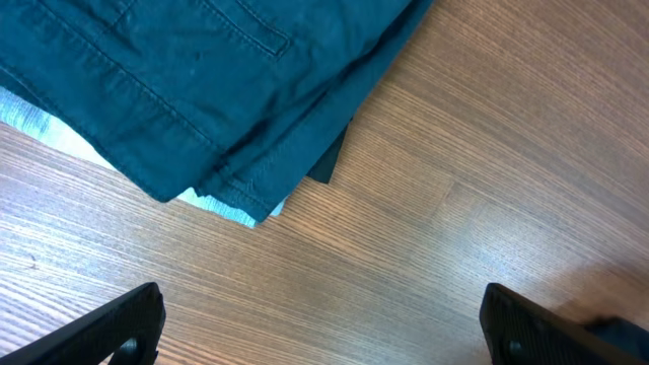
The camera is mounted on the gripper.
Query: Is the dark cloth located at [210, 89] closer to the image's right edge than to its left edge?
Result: No.
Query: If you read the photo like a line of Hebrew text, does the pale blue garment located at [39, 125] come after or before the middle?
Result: After.
